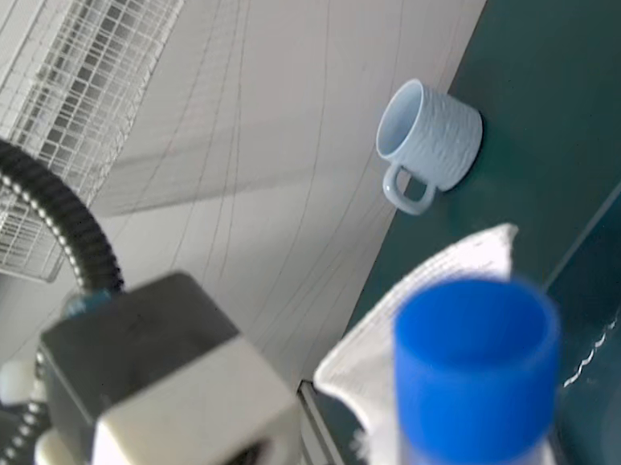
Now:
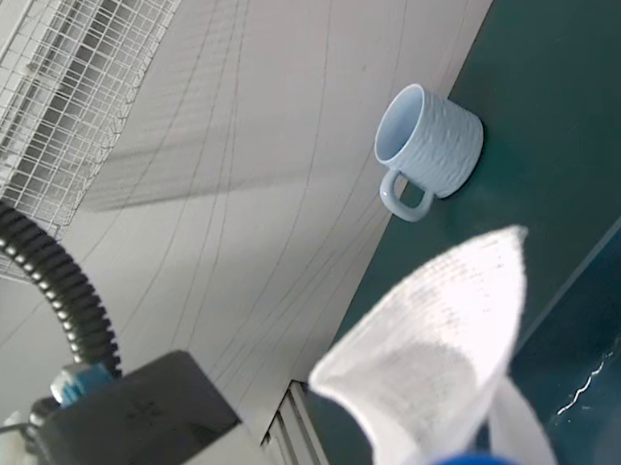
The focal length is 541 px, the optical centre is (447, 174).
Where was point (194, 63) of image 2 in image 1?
[198, 68]
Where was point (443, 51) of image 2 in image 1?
[441, 49]
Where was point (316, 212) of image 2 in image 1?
[321, 211]
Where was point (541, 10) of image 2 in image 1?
[535, 2]
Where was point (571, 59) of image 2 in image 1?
[565, 47]
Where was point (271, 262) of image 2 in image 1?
[279, 261]
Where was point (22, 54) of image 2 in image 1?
[31, 63]
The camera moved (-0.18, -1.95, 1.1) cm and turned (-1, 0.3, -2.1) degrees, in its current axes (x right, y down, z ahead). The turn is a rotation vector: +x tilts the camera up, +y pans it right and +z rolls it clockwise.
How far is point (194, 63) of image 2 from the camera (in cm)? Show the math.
Same point in image 1: (198, 68)
Lens distortion: small, but non-square pixels can throw off triangulation
Depth ≈ 60.2 cm
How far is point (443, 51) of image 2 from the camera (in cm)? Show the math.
Same point in image 1: (441, 49)
Lens distortion: small, but non-square pixels can throw off triangulation
Depth ≈ 73.1 cm
